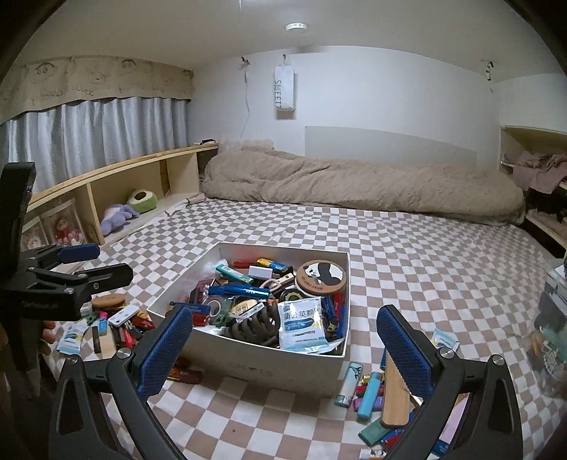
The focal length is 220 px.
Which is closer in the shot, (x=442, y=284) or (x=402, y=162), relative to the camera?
(x=442, y=284)

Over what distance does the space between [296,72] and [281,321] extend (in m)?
1.37

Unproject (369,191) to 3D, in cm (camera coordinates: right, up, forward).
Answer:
(39.4, 24.2, 96.1)

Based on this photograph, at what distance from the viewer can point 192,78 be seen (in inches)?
46.17

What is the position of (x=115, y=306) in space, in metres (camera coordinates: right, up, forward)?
(-0.393, -0.146, 0.378)

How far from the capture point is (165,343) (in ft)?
0.26

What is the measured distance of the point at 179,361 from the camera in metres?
0.31

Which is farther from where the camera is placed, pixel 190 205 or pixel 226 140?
pixel 226 140

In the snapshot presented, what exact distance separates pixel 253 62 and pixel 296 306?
1.48 m

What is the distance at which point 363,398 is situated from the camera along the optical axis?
237mm

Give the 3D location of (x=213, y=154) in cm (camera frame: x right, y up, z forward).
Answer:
(-47.2, 58.1, 130.2)

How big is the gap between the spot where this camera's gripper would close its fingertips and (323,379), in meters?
0.19

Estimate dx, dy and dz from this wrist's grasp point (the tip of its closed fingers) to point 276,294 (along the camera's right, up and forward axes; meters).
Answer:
(-0.018, -0.053, 0.248)

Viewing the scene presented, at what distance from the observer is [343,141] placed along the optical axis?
1.17 metres

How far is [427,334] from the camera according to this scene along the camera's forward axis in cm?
33.4

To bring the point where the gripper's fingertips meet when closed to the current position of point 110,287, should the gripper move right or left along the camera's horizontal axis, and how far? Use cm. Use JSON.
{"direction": "left", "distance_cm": 12.9}

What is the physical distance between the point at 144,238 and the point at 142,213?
267 millimetres

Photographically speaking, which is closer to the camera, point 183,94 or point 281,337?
point 281,337

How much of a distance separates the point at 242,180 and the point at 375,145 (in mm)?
800

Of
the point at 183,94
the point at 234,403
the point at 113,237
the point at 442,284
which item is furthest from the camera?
the point at 183,94

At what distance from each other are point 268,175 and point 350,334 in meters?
0.93

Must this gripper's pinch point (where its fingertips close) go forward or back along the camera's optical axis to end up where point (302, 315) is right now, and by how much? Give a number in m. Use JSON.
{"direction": "forward", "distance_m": 0.174}

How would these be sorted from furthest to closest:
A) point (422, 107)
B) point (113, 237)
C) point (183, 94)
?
point (183, 94)
point (422, 107)
point (113, 237)

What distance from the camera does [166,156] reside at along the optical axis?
2.869 feet

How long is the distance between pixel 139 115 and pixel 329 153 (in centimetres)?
118.3

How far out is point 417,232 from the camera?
0.76 m

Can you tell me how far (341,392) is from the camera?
260mm
